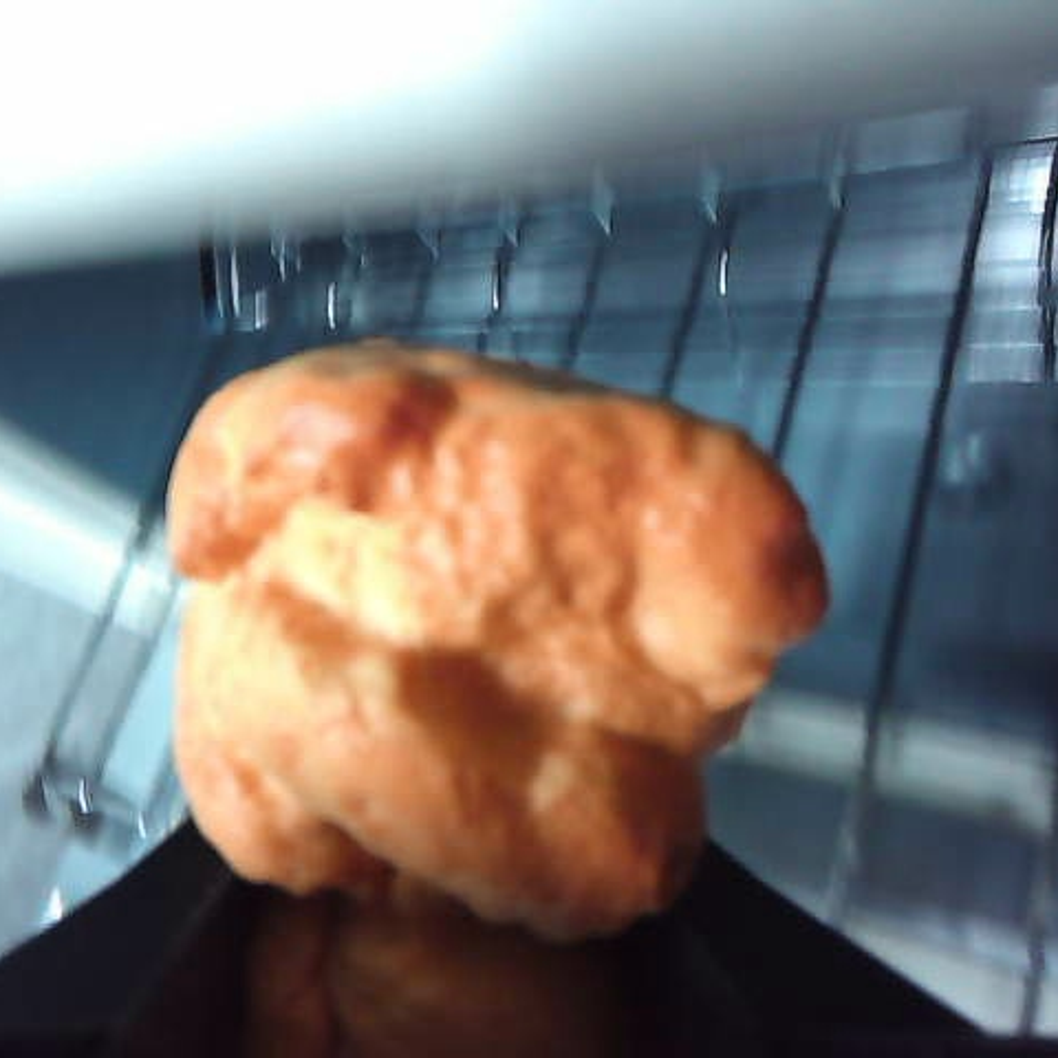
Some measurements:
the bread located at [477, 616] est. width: 4.6 centimetres
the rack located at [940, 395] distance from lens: 20.4 centimetres
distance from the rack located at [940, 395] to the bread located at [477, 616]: 17.1 centimetres
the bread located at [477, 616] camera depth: 7.0 centimetres
